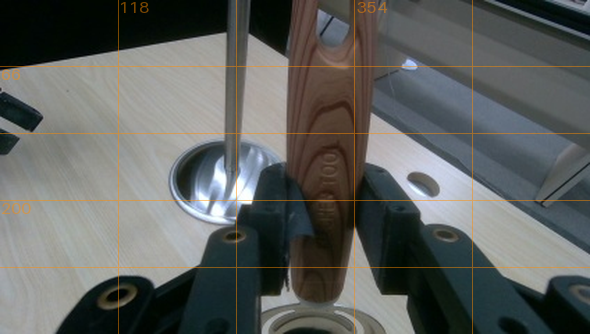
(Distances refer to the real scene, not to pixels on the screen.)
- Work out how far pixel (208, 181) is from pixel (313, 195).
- approx. 29.7 centimetres
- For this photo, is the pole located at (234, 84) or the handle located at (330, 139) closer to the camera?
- the handle
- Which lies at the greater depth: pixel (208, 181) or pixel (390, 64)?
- pixel (390, 64)
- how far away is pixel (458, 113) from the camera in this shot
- approx. 185.1 centimetres
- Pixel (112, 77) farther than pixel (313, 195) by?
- approx. 40.1 centimetres
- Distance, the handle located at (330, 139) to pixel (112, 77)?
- approx. 53.1 centimetres
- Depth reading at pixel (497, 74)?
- approx. 130.4 centimetres
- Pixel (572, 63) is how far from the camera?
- approx. 111.8 centimetres
